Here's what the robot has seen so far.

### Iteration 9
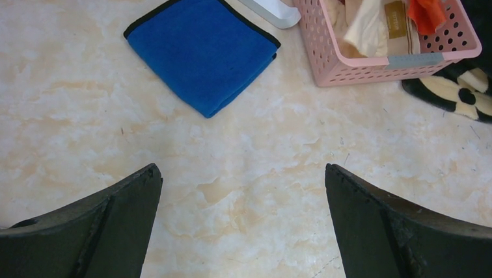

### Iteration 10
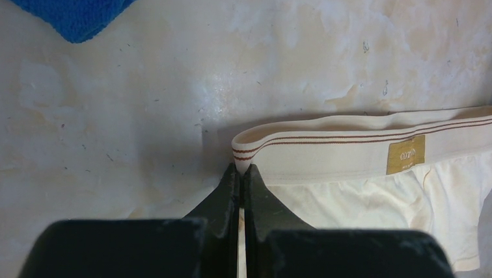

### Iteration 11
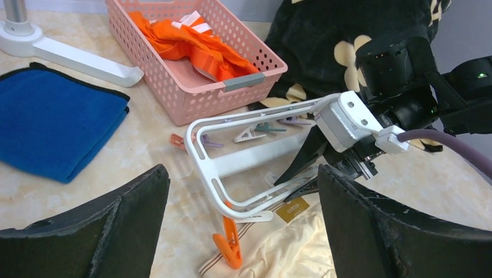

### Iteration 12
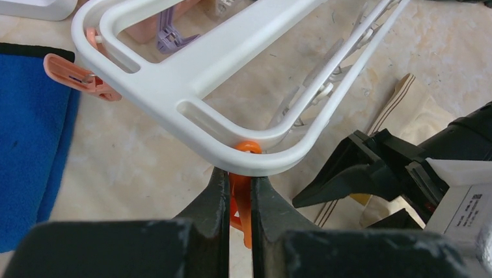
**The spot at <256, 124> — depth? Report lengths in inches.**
10.8 inches from the camera.

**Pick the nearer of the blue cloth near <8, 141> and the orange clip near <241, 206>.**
That's the orange clip.

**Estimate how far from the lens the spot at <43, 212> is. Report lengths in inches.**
Depth: 7.9 inches.

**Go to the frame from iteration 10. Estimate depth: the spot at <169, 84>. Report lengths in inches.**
4.9 inches from the camera.

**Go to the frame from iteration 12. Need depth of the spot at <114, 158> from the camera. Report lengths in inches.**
Roughly 9.1 inches from the viewpoint.

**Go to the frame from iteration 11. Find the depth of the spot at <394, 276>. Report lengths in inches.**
2.9 inches from the camera.

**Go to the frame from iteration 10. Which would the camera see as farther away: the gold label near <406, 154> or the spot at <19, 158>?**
The gold label near <406, 154> sits farther back.

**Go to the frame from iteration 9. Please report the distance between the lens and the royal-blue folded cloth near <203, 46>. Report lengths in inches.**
It's roughly 14.7 inches from the lens.

